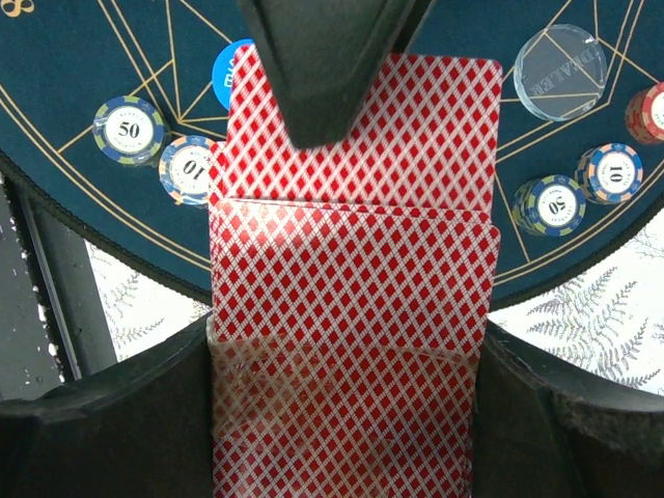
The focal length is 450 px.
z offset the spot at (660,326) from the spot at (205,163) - 6.7 centimetres
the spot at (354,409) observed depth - 10.7 centimetres
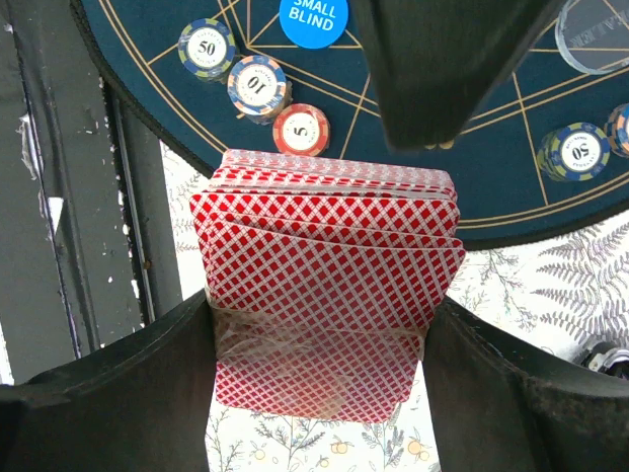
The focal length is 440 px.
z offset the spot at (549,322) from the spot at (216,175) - 23.6 centimetres
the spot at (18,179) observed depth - 34.9 centimetres
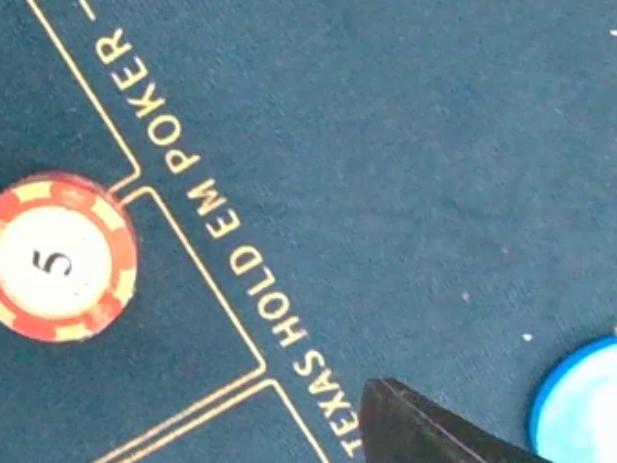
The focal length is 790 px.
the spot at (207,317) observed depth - 20.6 centimetres
